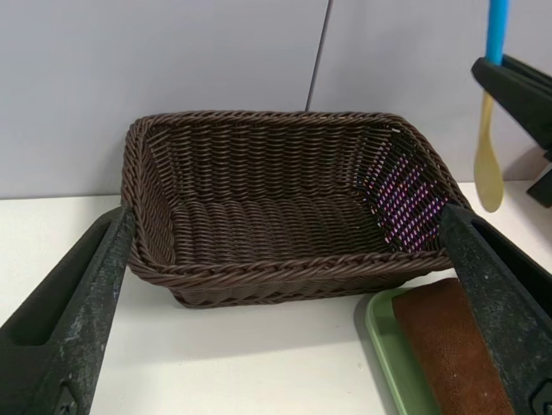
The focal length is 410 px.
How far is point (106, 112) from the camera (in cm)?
39.9
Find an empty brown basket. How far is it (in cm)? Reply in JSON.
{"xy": [287, 267], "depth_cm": 30.8}
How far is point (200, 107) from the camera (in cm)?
41.1
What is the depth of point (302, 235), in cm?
44.7
